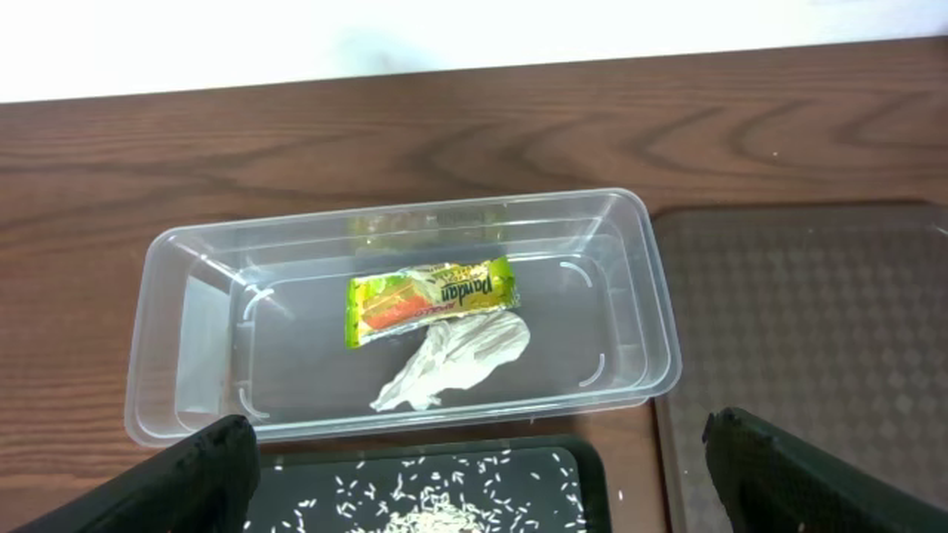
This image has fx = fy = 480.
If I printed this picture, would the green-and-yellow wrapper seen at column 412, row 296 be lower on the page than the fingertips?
no

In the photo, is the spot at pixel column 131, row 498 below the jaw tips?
yes

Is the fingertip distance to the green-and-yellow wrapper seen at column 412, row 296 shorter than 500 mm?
yes

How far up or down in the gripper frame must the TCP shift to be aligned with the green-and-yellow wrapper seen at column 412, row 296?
down: 112 mm

